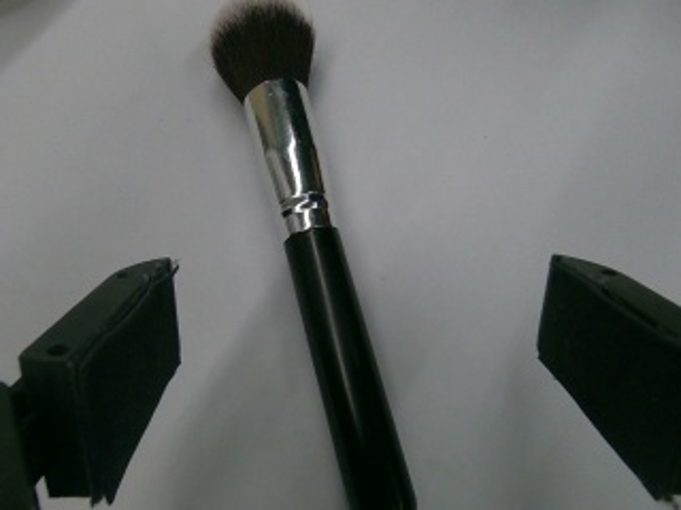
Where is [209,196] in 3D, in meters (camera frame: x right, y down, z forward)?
(-0.043, -0.019, 0.148)

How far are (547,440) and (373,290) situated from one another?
0.062 metres

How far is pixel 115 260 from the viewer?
140 millimetres

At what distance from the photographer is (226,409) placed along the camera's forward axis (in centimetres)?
12.7

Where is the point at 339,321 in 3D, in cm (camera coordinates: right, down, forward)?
(-0.1, 1.7, 12.0)

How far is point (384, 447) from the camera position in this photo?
0.367 feet

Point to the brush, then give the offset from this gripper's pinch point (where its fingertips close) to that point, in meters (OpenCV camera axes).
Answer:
(318, 277), offset (-0.008, -0.002, 0.009)

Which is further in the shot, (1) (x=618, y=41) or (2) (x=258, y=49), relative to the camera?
(1) (x=618, y=41)

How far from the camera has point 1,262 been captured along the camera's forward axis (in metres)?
0.138

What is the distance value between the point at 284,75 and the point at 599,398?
11.9 cm

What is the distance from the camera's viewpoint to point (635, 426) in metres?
0.075

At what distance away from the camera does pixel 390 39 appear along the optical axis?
170mm

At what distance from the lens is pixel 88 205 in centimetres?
14.6

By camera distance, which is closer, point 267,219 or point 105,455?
point 105,455

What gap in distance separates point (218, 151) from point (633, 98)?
0.467 feet

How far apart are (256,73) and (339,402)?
0.101 meters

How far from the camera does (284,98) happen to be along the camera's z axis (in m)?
0.140

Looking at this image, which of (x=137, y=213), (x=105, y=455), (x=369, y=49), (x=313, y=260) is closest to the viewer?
(x=105, y=455)
